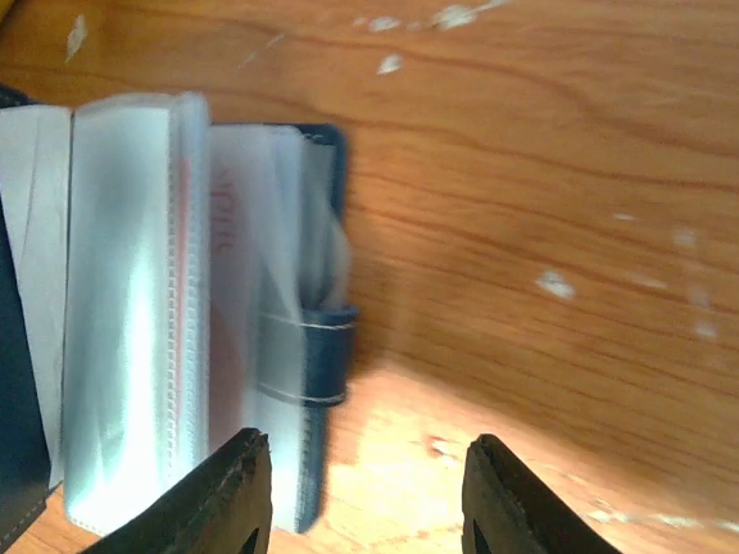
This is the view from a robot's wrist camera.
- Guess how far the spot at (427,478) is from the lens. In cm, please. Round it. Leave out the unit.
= 12
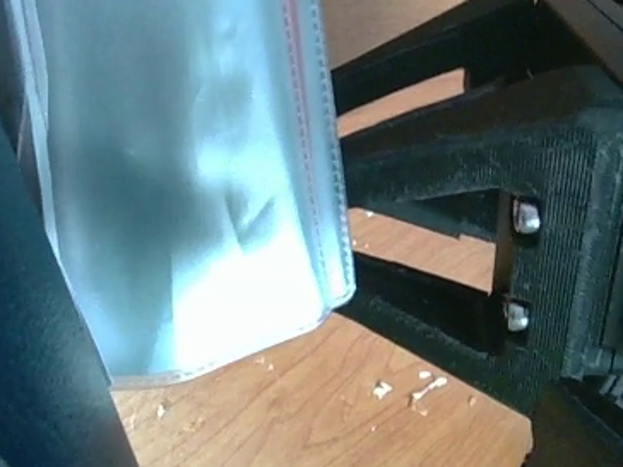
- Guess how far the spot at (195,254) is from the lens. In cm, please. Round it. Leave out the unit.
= 11
